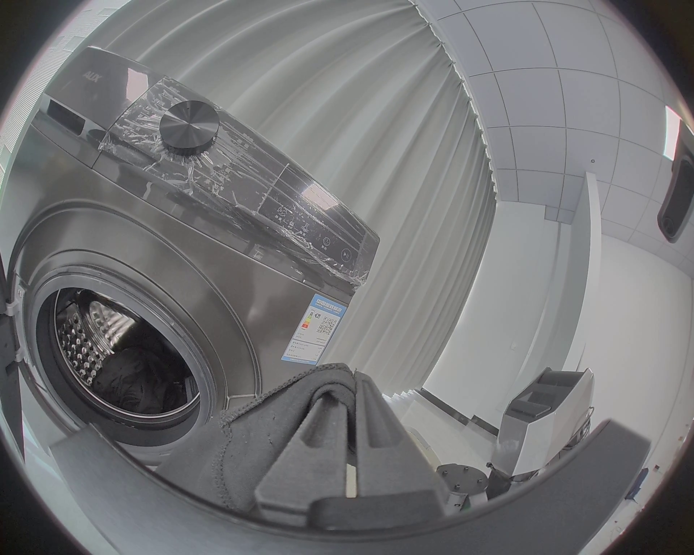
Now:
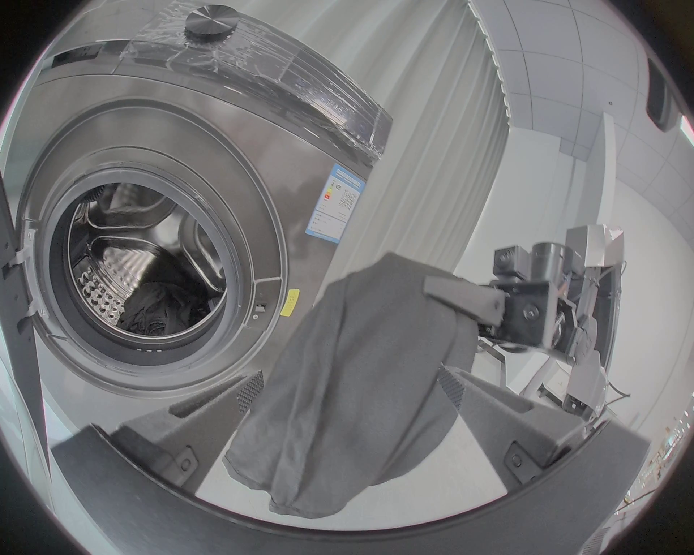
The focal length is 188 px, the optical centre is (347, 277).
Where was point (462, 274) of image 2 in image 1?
[453, 349]
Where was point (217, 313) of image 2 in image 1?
[192, 408]
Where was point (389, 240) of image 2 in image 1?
[376, 327]
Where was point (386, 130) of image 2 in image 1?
[372, 253]
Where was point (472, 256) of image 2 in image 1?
[463, 331]
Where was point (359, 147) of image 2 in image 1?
[341, 277]
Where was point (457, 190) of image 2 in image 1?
[447, 270]
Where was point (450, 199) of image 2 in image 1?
[441, 279]
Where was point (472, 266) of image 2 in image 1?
[464, 341]
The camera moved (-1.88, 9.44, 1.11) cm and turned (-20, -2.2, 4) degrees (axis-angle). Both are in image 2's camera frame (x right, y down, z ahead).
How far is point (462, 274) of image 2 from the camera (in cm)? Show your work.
Same point in image 1: (453, 349)
Lens distortion: too large to triangulate
Depth by eye ≈ 210.6 cm
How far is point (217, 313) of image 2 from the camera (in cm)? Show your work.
Same point in image 1: (192, 408)
Lens distortion: too large to triangulate
Depth by eye ≈ 30.2 cm
